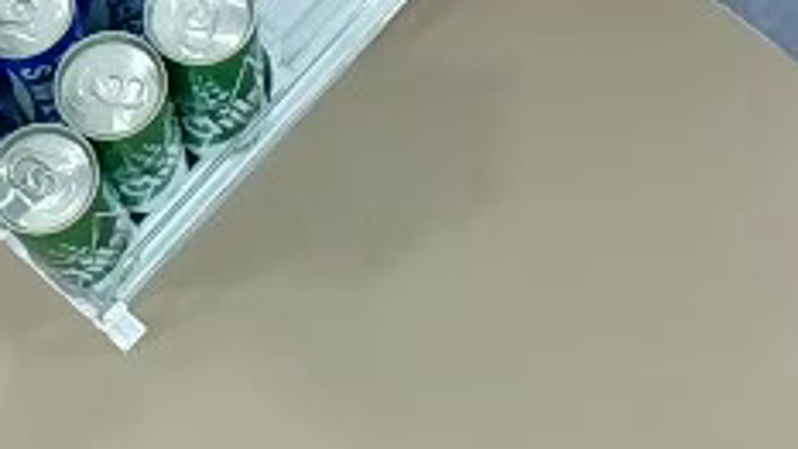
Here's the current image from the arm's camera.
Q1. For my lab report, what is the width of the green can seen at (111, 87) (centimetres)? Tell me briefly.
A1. The width of the green can seen at (111, 87) is 4.0 cm.

